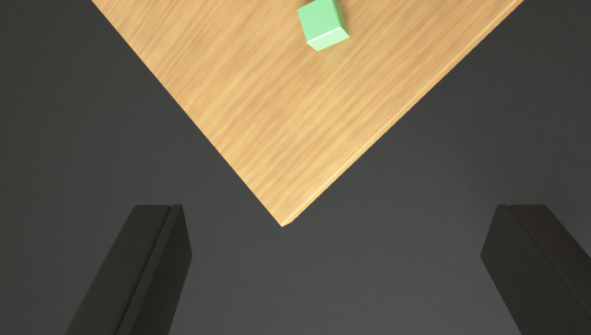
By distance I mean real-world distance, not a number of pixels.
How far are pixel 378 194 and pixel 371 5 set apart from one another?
83.8 cm

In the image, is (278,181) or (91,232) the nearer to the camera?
(278,181)

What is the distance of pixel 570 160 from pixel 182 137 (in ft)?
3.744

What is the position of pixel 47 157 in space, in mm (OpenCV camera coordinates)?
(-1014, -41, 1613)

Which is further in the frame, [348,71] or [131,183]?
[131,183]

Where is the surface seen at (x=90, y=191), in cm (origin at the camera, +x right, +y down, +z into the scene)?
(-79.9, 9.4, 153.8)

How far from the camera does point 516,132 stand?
39.65 inches

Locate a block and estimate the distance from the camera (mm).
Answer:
(323, 23), 334 mm

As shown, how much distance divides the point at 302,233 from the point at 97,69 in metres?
0.994

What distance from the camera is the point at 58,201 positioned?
5.260 feet

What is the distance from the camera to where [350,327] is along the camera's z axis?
1.192 metres

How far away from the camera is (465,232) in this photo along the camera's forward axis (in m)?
1.063

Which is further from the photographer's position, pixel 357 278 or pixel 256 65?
pixel 357 278

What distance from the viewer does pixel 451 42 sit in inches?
12.94

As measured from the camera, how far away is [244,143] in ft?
1.322

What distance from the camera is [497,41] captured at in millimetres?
1012

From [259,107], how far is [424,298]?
0.924 m

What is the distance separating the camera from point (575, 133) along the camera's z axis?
3.158ft
